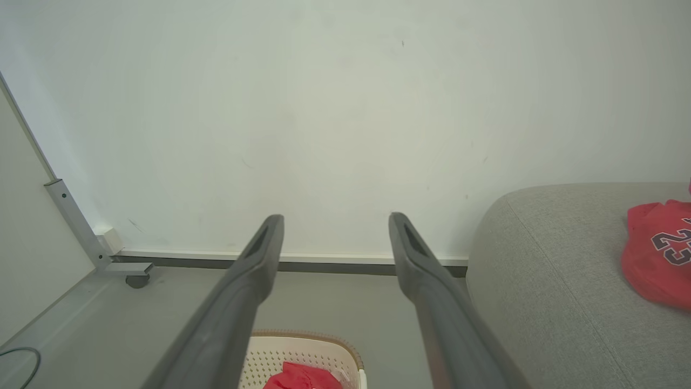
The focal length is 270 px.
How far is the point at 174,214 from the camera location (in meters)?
0.784

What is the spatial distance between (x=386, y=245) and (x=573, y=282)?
46.2cm

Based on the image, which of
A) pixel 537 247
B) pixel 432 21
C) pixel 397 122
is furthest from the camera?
pixel 397 122

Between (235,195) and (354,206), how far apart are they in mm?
327

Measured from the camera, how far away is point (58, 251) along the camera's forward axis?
0.683 meters

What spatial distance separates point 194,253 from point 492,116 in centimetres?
91.9

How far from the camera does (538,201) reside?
1.387 ft

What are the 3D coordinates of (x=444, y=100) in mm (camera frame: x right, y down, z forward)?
(207, -191, 531)

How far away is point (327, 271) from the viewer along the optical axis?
80.2 cm

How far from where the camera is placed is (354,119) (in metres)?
0.577

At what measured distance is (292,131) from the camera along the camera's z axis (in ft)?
2.007

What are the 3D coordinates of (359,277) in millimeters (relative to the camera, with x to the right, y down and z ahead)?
(51, 247, 777)

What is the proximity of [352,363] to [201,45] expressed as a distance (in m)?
0.685

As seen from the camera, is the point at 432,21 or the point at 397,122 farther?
the point at 397,122

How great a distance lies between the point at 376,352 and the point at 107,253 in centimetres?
84.2

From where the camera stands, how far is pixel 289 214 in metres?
0.726

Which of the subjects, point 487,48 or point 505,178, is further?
point 505,178

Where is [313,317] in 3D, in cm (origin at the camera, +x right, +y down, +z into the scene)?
(-7.3, 31.4, 66.4)

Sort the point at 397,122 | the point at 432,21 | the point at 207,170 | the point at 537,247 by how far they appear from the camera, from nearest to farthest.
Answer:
the point at 537,247 → the point at 432,21 → the point at 397,122 → the point at 207,170

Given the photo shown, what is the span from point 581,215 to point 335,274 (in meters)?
0.607

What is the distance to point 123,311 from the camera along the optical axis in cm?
74.2

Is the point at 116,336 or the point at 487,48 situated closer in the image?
the point at 487,48

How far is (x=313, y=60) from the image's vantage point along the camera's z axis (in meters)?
0.534
